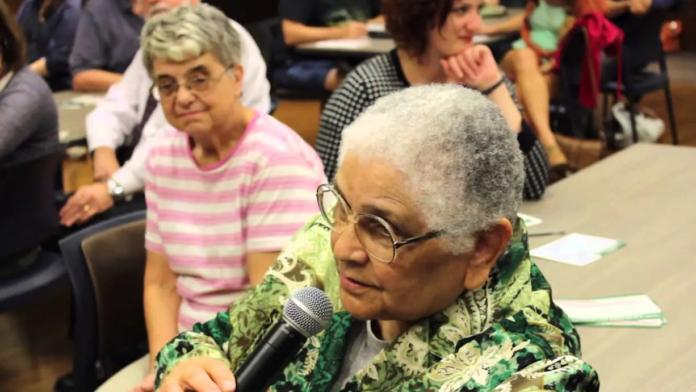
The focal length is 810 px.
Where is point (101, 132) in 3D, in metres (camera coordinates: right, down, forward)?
(-1.00, -0.26, 3.27)

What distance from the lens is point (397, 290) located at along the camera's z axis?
1.21m

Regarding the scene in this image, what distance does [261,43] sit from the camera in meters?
4.64

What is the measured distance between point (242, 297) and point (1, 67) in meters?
1.85

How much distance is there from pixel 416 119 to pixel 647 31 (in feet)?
13.7

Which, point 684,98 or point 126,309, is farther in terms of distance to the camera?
point 684,98

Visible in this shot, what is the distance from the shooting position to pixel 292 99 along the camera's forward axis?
5.42 meters

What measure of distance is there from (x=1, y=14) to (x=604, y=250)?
227 centimetres

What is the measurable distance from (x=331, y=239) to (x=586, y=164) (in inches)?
128

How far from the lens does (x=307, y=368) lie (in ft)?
4.60

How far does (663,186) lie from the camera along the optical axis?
260 centimetres

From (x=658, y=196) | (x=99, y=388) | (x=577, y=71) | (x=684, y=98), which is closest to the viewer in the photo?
(x=99, y=388)

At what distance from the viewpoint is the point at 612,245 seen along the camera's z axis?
218 cm

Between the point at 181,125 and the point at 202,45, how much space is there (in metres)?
0.21

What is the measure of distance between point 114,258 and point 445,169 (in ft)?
4.14

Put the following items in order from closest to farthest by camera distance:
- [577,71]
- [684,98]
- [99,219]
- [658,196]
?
[658,196], [99,219], [577,71], [684,98]

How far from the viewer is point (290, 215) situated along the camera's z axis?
1926 mm

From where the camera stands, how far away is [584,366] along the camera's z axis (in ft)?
3.66

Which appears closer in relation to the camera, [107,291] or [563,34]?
[107,291]

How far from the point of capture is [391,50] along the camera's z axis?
8.99 ft

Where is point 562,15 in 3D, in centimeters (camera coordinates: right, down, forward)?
(130, -109, 490)

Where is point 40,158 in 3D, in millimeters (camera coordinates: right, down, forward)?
(-1012, -124, 2650)

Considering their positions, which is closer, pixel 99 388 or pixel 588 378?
pixel 588 378
